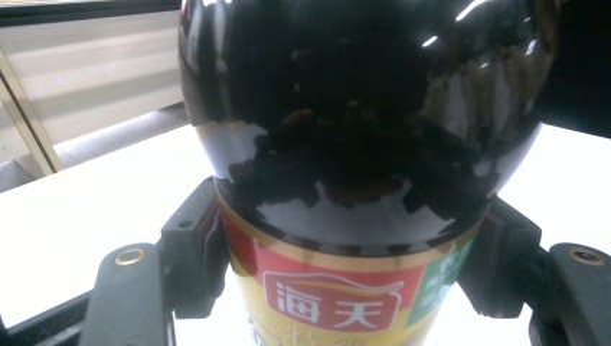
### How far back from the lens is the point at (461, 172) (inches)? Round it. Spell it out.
Two inches

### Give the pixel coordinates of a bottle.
(360, 144)

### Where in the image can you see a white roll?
Not found

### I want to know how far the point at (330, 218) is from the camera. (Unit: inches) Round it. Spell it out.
Two inches

